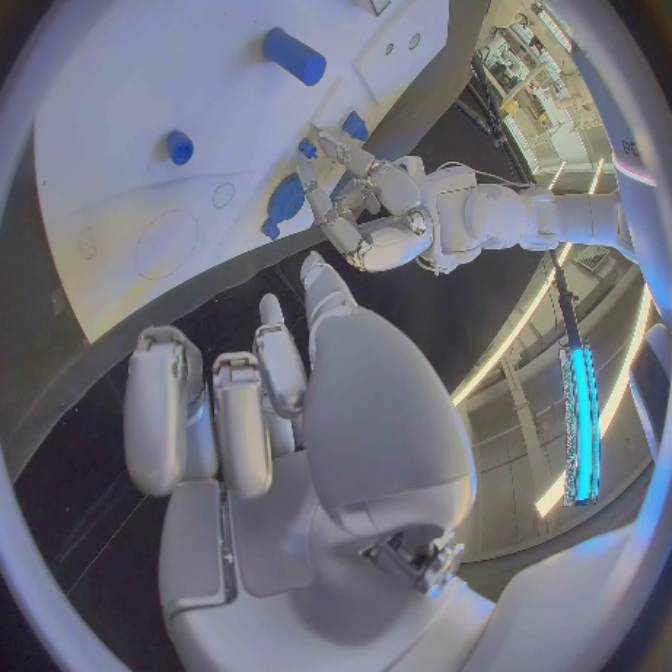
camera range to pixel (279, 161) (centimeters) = 17.3
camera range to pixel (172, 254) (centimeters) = 14.0
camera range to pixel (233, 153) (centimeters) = 11.9
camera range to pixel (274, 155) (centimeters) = 16.1
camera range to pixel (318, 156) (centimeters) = 22.0
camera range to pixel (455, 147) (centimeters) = 50.4
